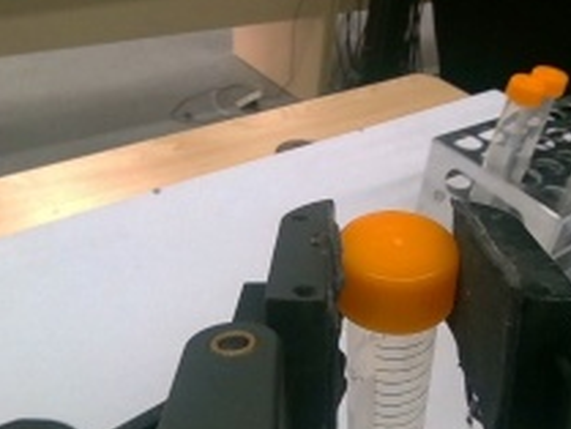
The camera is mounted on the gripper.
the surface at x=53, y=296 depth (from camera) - 35 cm
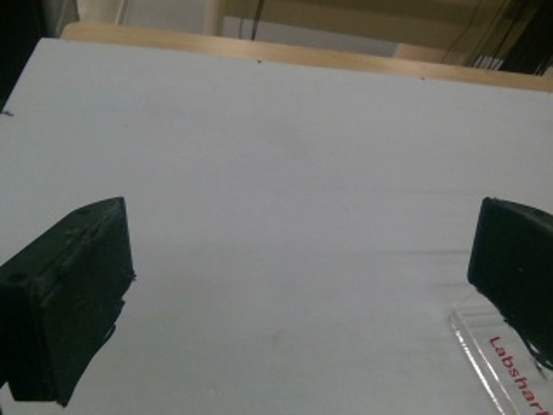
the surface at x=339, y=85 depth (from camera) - 39 cm
